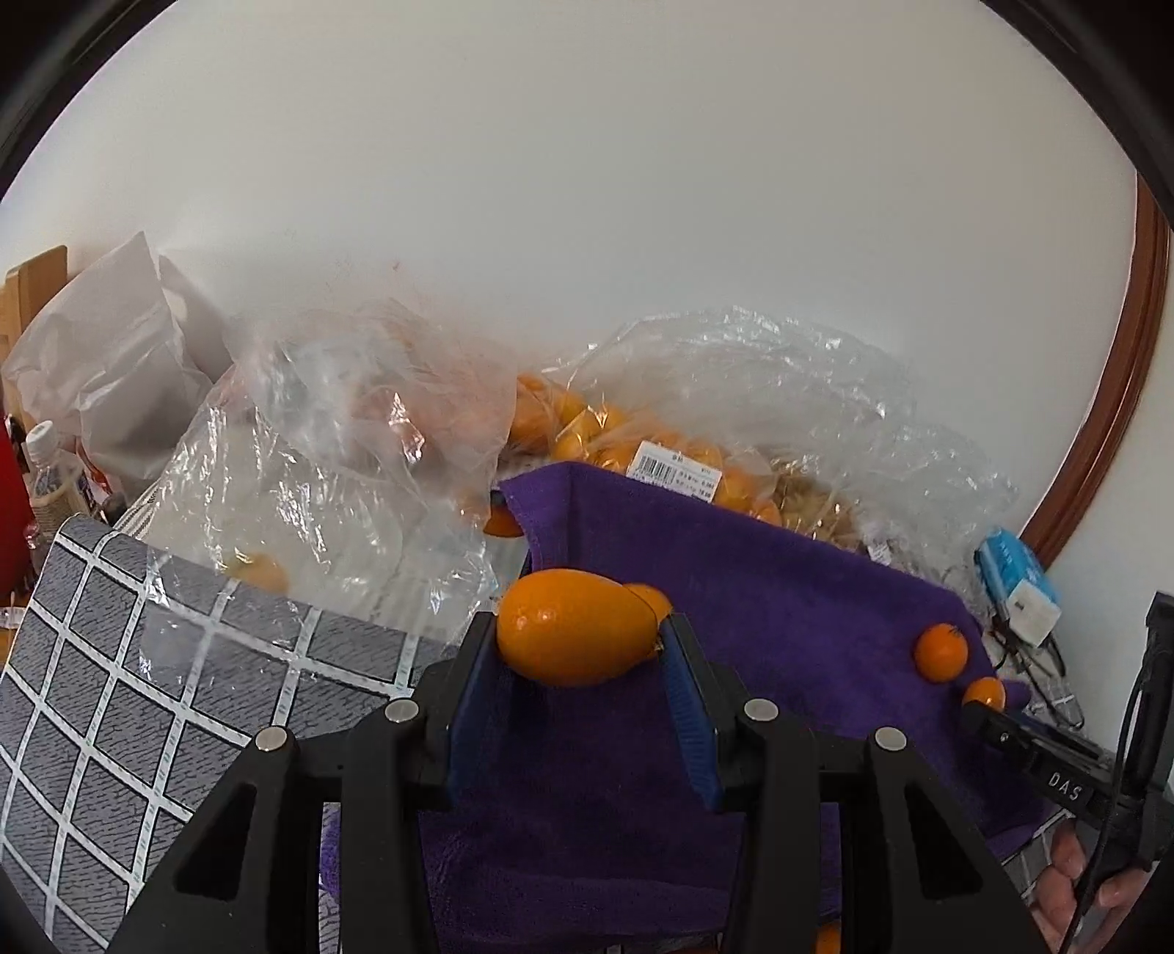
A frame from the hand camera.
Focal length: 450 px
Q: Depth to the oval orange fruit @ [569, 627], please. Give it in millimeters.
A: 101 mm
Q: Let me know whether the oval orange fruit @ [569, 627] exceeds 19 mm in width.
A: yes
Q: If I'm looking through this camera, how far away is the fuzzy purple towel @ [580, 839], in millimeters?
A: 121 mm
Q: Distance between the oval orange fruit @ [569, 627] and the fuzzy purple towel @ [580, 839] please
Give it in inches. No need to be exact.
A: 3 in
